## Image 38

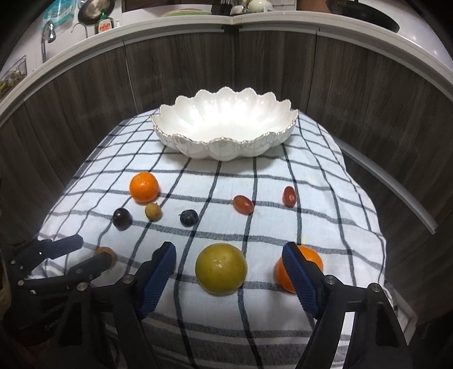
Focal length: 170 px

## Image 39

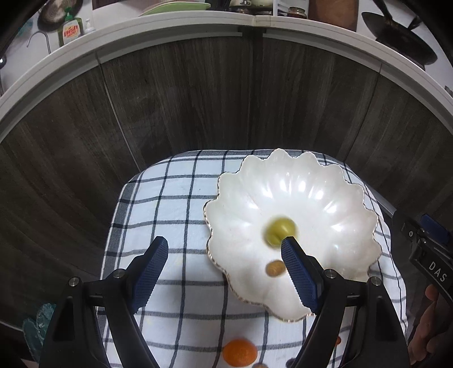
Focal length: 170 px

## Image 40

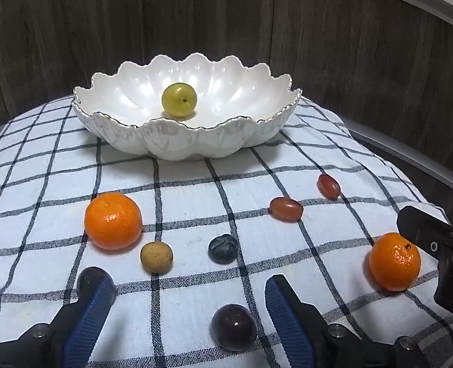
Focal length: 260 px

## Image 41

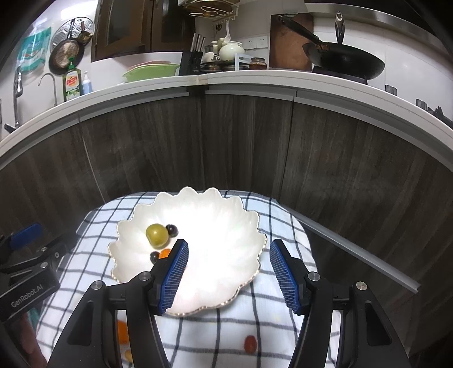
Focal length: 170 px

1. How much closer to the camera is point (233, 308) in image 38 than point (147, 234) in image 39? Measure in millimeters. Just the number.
142
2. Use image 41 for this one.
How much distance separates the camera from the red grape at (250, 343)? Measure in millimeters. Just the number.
177
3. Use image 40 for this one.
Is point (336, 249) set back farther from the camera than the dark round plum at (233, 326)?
Yes.
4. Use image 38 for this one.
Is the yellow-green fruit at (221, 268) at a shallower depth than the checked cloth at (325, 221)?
Yes.
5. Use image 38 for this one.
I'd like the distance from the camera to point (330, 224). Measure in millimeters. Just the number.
196
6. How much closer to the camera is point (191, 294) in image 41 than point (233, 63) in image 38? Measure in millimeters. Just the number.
356
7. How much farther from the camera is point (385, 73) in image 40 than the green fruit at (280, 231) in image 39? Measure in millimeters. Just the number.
197
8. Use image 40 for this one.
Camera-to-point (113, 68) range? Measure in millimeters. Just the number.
630
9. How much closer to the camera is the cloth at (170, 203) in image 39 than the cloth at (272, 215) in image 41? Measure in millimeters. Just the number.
93
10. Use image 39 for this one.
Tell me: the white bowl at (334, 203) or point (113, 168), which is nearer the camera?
white bowl at (334, 203)
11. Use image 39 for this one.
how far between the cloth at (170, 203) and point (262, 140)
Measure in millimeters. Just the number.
471
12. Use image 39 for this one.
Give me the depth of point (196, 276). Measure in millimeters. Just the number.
240
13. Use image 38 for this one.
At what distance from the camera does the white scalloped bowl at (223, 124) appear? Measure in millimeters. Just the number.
380
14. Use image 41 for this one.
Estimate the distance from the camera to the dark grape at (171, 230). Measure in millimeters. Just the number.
347
